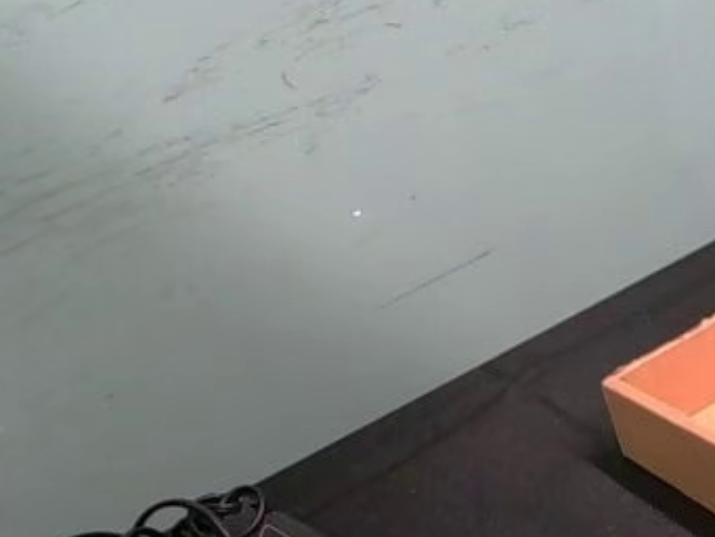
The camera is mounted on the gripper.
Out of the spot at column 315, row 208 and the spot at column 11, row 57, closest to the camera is the spot at column 11, row 57.
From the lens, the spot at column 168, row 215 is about 68.5 centimetres away.
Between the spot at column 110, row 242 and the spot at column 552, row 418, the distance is 41.2 centimetres.
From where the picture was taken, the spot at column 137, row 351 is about 70.1 centimetres away.
